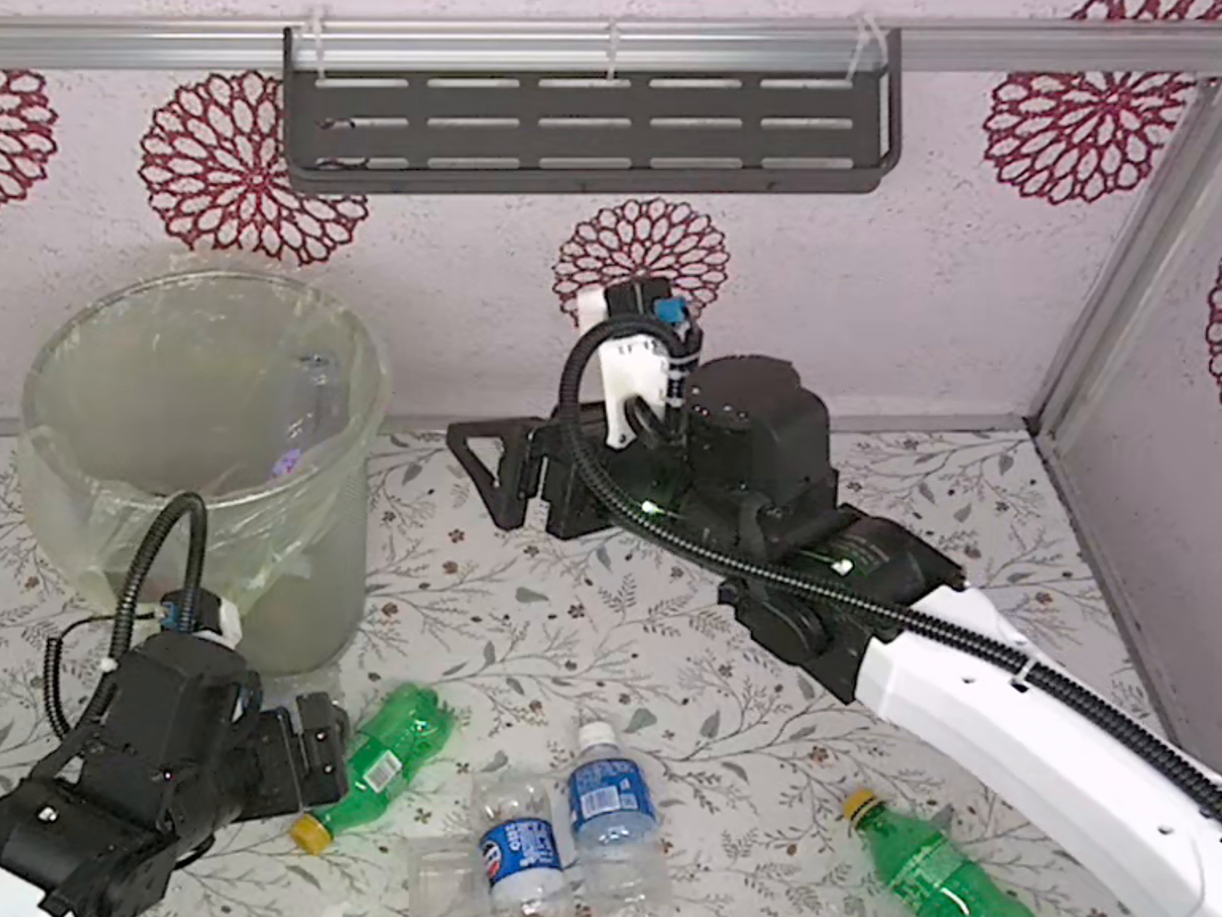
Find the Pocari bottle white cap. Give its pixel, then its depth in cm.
(614, 868), 93.4 cm
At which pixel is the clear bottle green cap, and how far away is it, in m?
(452, 868), 0.882 m
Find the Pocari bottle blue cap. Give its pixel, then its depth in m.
(517, 839), 0.880 m
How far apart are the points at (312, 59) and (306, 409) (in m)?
0.278
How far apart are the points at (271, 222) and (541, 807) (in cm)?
57.9
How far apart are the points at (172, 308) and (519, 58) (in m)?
0.341
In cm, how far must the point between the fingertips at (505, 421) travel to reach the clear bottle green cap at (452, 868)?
34.6
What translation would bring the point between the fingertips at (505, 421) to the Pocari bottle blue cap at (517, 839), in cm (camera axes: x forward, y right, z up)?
12.4, 1.6, -29.9
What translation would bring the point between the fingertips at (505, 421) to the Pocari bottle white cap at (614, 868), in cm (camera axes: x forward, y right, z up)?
17.8, 9.7, -33.5
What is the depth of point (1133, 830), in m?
0.469
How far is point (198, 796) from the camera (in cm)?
65.1
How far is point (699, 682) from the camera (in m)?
1.043
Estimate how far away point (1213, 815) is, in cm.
46.2
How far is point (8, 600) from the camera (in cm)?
109.5
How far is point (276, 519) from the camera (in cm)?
82.9
